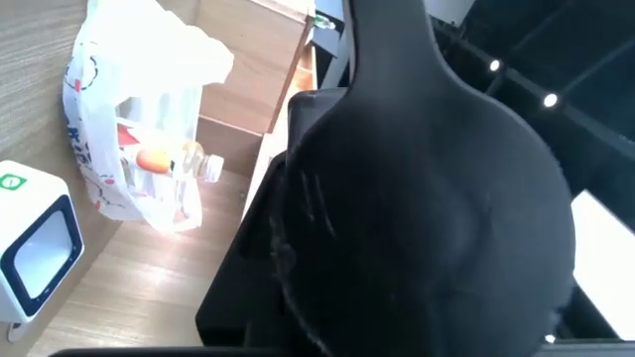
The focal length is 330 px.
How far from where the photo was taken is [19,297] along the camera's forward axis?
27.4 cm

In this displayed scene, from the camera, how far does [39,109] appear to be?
306mm

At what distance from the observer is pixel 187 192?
57.4 cm

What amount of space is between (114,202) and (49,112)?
0.183m

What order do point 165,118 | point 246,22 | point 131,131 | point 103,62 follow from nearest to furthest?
point 103,62, point 131,131, point 165,118, point 246,22

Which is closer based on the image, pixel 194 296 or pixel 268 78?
pixel 194 296

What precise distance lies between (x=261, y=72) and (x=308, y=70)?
3.398 ft

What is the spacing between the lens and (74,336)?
0.475 meters

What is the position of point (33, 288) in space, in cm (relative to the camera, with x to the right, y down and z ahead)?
(-25.1, 9.9, 28.5)

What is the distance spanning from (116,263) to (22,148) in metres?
0.358

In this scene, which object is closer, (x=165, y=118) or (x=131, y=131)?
(x=131, y=131)

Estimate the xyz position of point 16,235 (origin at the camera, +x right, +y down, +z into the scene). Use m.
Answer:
(-0.230, 0.046, 0.247)

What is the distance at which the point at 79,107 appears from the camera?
1.123ft

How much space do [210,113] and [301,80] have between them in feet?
3.376

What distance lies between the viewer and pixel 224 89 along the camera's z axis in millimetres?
833

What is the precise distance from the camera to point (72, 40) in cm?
31.7

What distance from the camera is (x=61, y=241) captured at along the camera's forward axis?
0.308 meters
